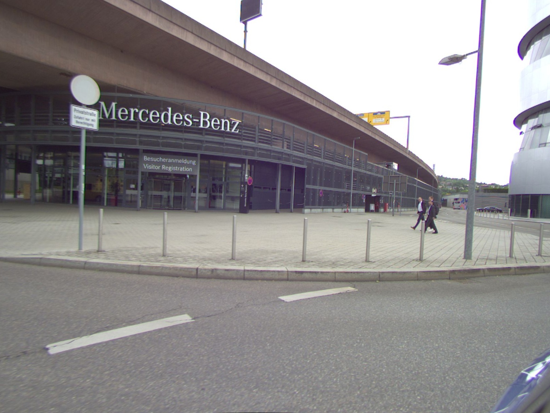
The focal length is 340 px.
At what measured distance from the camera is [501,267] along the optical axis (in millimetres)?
7740

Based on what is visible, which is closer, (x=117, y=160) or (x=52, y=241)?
(x=52, y=241)

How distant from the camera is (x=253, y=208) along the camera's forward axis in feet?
100

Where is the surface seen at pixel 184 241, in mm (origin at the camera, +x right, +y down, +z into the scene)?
(-2583, 961, 9625)

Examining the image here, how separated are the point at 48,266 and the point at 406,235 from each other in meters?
12.6

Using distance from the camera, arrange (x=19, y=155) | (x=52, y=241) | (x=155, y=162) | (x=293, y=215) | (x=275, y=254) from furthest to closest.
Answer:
(x=19, y=155) → (x=293, y=215) → (x=155, y=162) → (x=52, y=241) → (x=275, y=254)

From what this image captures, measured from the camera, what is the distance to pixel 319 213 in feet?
103

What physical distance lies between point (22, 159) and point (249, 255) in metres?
40.8

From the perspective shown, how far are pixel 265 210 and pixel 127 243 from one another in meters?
21.1

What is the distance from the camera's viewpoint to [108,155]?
26.2 m

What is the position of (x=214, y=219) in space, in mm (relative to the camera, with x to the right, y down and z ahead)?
(-3394, 669, 18911)

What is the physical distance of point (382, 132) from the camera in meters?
52.2

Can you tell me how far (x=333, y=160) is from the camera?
117 ft

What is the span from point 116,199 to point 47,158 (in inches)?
242

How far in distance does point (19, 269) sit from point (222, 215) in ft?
51.5

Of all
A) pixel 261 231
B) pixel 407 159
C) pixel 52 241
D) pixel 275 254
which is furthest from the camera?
pixel 407 159

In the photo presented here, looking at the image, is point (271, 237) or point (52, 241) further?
point (271, 237)

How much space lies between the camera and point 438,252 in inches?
372

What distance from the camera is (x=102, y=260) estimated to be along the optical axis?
20.7ft

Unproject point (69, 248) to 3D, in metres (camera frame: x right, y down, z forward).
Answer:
(-4.64, 0.91, 7.50)

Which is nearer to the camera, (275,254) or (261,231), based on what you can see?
(275,254)

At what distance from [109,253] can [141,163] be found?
16914 mm

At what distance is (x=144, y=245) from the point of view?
8502 mm
